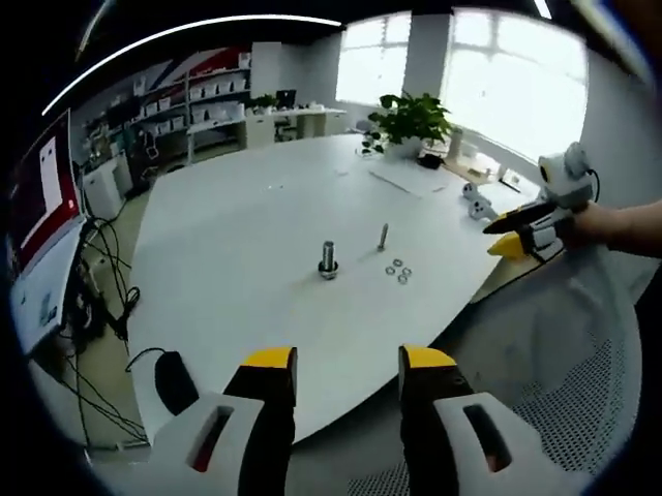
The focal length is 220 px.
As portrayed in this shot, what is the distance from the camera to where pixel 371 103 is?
313.7 centimetres

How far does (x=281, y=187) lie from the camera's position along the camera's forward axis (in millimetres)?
649

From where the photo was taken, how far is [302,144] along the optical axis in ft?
3.574

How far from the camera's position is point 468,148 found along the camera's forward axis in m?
1.294

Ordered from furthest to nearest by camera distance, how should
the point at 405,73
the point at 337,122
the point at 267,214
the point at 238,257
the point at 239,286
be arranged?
the point at 337,122 > the point at 405,73 > the point at 267,214 > the point at 238,257 > the point at 239,286

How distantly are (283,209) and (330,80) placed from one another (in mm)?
4653

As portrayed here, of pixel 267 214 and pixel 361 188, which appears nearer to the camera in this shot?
pixel 267 214

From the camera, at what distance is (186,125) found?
3394mm

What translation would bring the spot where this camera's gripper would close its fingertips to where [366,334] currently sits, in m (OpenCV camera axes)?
(0.035, 0.072, 0.183)

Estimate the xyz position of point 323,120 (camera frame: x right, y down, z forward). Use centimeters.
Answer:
(-33.8, -207.4, 301.5)

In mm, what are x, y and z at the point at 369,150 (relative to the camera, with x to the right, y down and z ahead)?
(112, -449, 897)

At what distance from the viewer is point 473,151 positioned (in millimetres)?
1327

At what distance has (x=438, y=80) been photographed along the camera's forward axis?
1931mm

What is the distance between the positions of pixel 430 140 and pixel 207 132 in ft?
16.834

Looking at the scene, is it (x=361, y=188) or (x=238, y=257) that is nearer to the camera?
(x=238, y=257)

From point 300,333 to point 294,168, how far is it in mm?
657

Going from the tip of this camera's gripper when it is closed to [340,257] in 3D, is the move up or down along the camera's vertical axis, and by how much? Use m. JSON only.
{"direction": "up", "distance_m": 0.038}

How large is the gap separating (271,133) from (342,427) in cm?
322.2

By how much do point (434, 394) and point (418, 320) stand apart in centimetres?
28.6

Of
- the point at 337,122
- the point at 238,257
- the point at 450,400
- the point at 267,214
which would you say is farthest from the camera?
the point at 337,122

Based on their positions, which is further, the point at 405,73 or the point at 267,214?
the point at 405,73

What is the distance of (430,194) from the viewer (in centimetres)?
69.3

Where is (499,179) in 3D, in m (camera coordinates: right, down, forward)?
(0.951, -0.444, 1.050)

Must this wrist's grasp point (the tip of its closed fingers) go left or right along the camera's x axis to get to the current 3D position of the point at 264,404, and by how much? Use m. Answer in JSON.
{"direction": "left", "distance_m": 0.024}

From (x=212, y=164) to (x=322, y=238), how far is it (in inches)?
31.01

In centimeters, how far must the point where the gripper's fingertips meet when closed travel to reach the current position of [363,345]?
19.0

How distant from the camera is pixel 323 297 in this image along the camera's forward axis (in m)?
0.354
